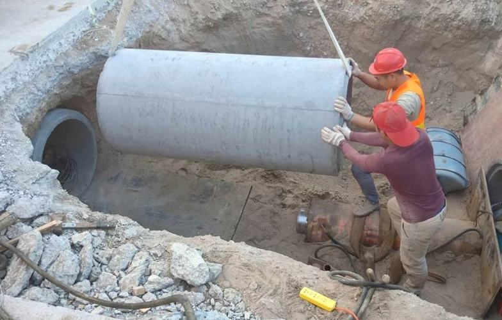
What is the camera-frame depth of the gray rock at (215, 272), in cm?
326.2
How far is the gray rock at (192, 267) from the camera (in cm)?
317.0
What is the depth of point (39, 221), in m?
3.635
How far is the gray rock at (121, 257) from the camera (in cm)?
337.9
